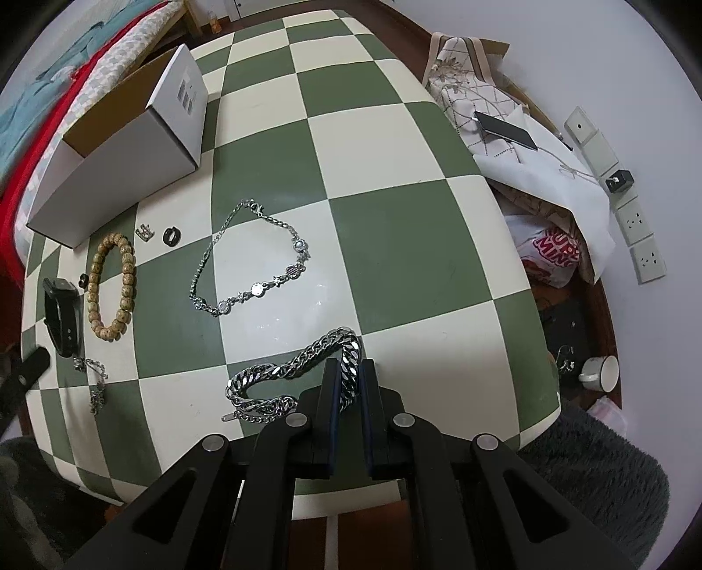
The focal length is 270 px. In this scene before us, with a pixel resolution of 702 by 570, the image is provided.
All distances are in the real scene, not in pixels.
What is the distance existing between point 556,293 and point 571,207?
0.983 feet

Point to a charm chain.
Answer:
(250,259)

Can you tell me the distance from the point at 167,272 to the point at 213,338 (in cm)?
5.8

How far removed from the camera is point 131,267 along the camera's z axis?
14.5 cm

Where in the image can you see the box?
[119, 149]

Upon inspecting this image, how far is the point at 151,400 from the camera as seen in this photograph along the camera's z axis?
0.425ft

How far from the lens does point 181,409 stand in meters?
0.128

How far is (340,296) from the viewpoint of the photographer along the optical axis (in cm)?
13.8

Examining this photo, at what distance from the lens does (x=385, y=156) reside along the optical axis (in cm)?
15.4

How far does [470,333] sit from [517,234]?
47.8 centimetres

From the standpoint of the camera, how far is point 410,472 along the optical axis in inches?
2.38

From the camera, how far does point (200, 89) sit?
159 millimetres

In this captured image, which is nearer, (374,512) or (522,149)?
(374,512)

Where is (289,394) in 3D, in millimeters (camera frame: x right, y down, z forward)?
(-30, 49, 129)

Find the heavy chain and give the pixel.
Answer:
[286,373]

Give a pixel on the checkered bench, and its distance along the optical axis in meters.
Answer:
(395, 246), 0.142 meters

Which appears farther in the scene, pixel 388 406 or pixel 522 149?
pixel 522 149

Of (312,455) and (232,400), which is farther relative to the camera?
(232,400)

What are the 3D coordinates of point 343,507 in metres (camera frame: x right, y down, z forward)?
(-0.003, 0.114, 0.115)

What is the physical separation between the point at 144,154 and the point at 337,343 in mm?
176

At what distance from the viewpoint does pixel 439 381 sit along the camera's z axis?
4.99 inches
